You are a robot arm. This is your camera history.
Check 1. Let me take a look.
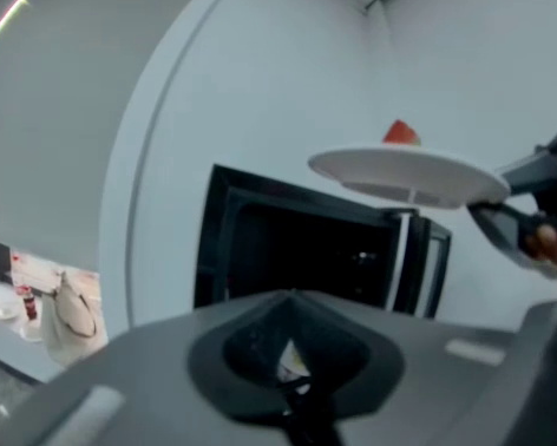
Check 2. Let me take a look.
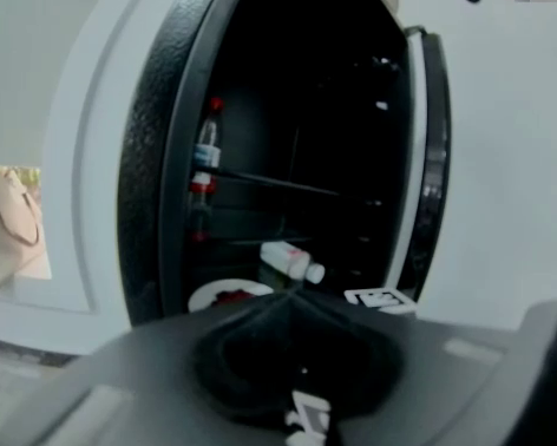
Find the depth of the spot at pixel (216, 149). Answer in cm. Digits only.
31.9
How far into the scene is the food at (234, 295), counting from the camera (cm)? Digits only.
30.3
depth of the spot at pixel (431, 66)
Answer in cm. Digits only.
19.0
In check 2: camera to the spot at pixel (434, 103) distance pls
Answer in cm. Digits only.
20.5
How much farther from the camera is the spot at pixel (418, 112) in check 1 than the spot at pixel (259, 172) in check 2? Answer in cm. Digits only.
14.8
